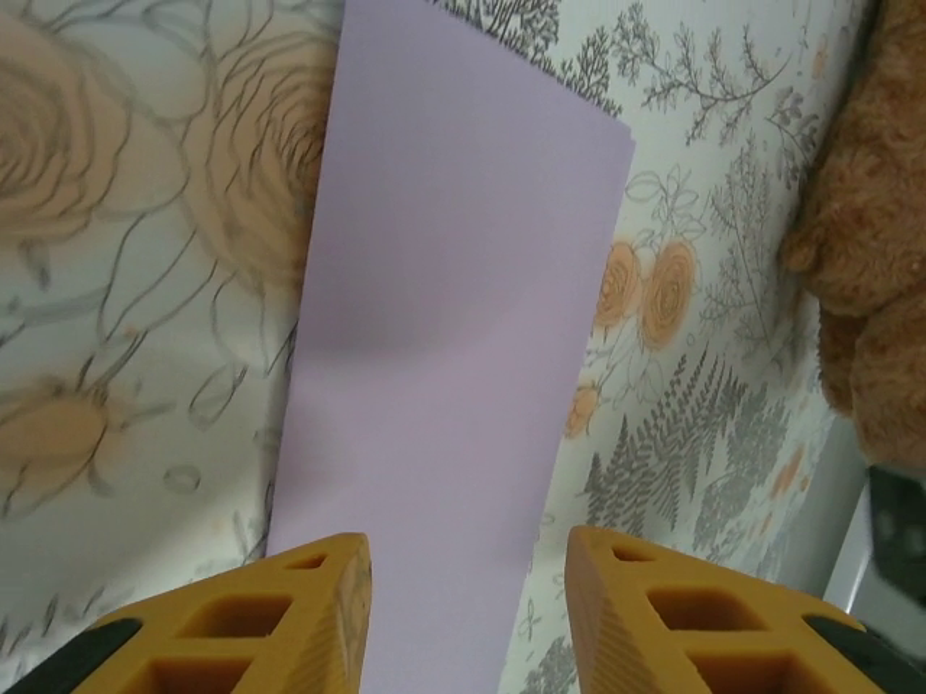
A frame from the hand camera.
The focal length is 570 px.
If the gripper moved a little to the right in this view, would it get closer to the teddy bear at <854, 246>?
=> yes
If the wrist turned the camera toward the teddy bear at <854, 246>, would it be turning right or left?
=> right
